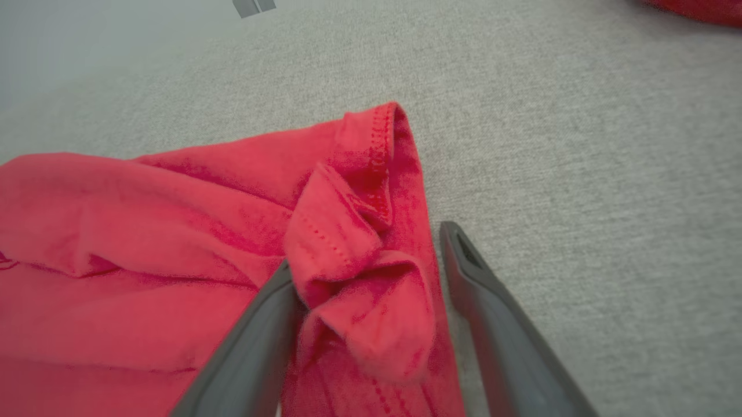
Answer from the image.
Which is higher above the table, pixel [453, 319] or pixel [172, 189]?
Pixel [172, 189]

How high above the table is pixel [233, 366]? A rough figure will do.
0.03 m

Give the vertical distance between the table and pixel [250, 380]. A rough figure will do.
0.03 m

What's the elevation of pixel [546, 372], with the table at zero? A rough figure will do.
0.02 m

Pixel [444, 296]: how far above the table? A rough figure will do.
0.00 m

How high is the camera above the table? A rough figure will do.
0.09 m

